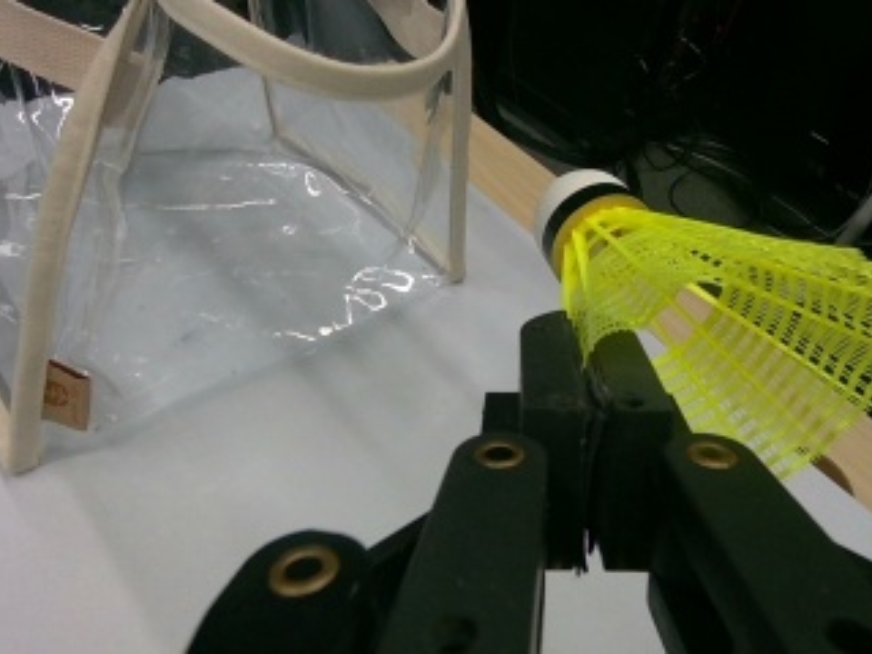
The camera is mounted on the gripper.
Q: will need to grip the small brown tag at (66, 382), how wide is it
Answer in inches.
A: 0.7
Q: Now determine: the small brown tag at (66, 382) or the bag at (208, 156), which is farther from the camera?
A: bag
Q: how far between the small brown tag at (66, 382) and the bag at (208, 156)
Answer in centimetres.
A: 22.9
